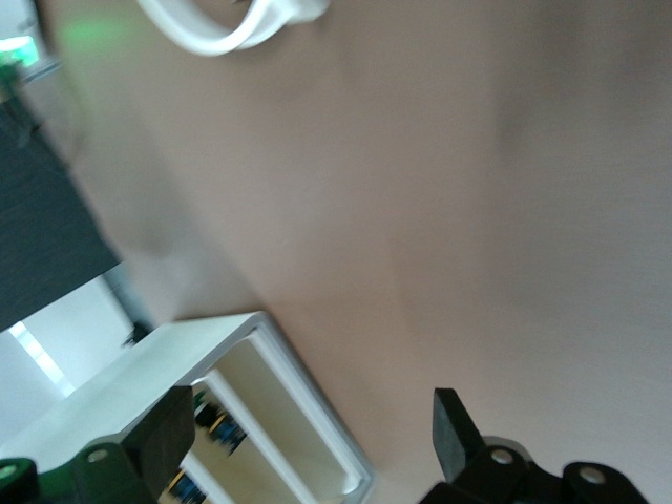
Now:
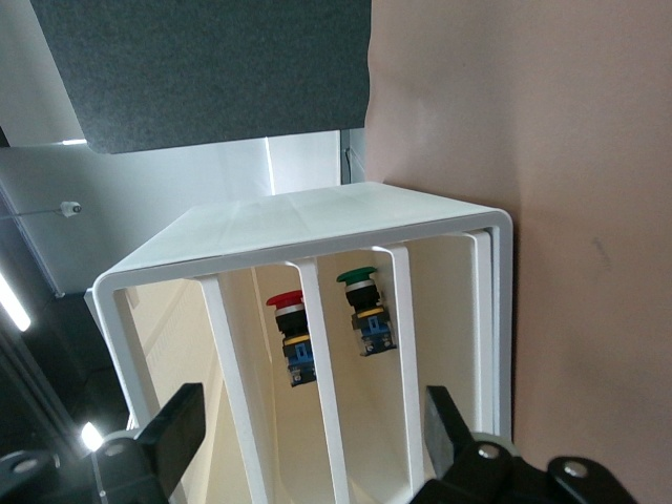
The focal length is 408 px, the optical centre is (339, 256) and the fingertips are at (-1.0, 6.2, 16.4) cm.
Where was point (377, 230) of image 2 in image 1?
[191, 369]
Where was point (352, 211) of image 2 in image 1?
[163, 365]
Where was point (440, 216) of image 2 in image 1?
[226, 335]
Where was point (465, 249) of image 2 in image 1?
[251, 346]
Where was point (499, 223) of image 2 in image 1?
[260, 319]
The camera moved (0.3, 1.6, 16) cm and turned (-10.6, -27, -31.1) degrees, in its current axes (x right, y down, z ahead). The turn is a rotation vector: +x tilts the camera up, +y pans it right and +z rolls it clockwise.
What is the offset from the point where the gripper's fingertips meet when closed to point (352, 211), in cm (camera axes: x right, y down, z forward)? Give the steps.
Match in image 1: (163, 365)
Lens distortion: small
Without the rotation = (163, 365) rotated by (10.6, 27, 31.1) degrees = (350, 237)
Shift in y = 237 - 211 = 26 px
Pixels from centre = 237 - 256 = -19 px
Depth = (focal length · move down - pixels from centre · move ahead) / shift = (408 · 1.6 - (-19) · 16) / 26 = (652.8 - (-304)) / 26 = 956.8 / 26 = 36.8 cm
Right of the camera = (x - centre x) · depth / focal length = (352 - 339) · 36.8 / 408 = 1.2 cm
Down from the camera = (y - centre y) · depth / focal length = (211 - 256) · 36.8 / 408 = -4.1 cm
From the fingertips = (right, down, depth) - fingertips = (1.2, -4.1, 36.8) - (-1.0, 6.2, 16.4) = (2.2, -10.3, 20.4) cm
Between the fingers? no
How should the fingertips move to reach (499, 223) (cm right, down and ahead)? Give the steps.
Match in image 1: (260, 319)
Lens distortion: small
Without the rotation = (260, 319) rotated by (10.6, 27, 31.1) degrees = (446, 248)
Shift in x = 446 - 499 = -53 px
Pixels from centre = 446 - 339 = 107 px
Depth = (focal length · move right - pixels from centre · move ahead) / shift = (408 · 0.3 - 107 · 16) / (-53) = (122.4 - 1712) / (-53) = -1589.6 / (-53) = 30.0 cm
Right of the camera = (x - centre x) · depth / focal length = (499 - 339) · 30.0 / 408 = 11.8 cm
Down from the camera = (y - centre y) · depth / focal length = (223 - 256) · 30.0 / 408 = -2.4 cm
From the fingertips = (right, down, depth) - fingertips = (11.8, -2.4, 30.0) - (-1.0, 6.2, 16.4) = (12.8, -8.6, 13.6) cm
Between the fingers? no
